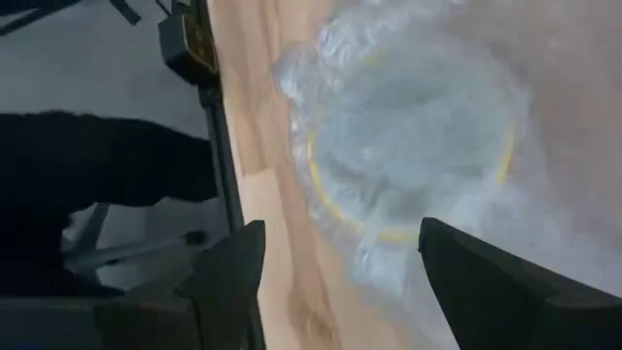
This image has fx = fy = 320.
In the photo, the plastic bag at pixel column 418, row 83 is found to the right of the gripper.
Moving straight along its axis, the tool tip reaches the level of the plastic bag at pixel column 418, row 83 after 0.172 meters.
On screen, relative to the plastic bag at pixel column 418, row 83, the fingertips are lower.
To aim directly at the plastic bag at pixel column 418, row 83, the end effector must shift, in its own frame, up.
